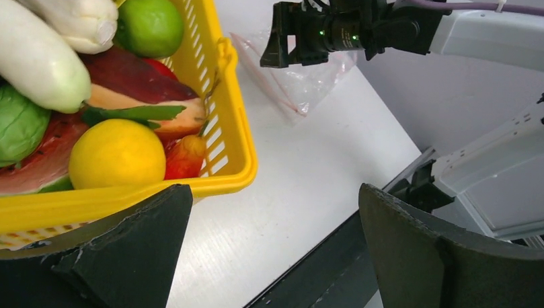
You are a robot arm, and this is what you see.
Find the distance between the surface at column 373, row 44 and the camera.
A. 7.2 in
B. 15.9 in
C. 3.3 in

B

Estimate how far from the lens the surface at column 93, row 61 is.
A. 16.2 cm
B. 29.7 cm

B

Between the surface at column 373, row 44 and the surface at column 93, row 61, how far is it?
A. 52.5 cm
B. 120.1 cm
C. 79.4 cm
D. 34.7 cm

D

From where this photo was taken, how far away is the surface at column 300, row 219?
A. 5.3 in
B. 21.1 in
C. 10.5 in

B

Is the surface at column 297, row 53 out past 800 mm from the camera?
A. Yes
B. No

B

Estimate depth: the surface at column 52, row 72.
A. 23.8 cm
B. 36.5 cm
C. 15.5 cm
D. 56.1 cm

A

